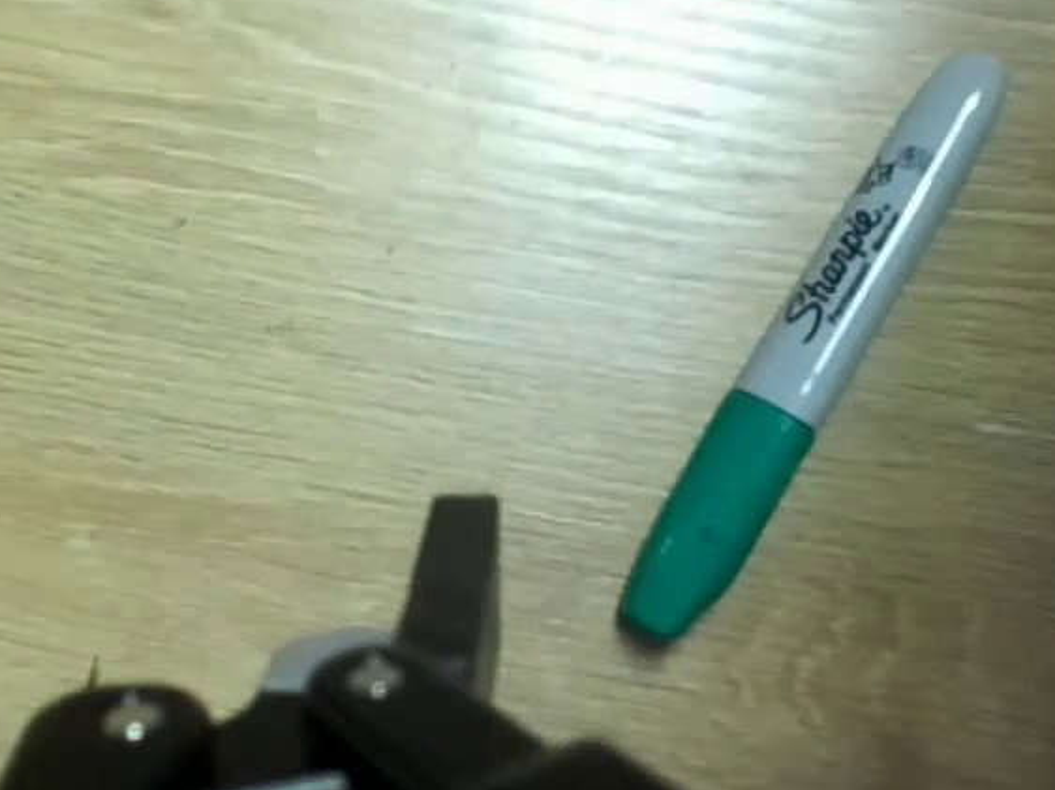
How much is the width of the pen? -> approximately 19 mm
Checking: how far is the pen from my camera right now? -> approximately 278 mm
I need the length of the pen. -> approximately 139 mm
